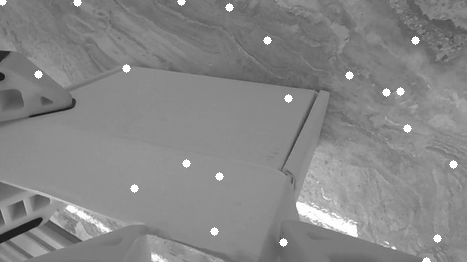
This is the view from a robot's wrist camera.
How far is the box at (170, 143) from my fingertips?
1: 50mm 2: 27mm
1

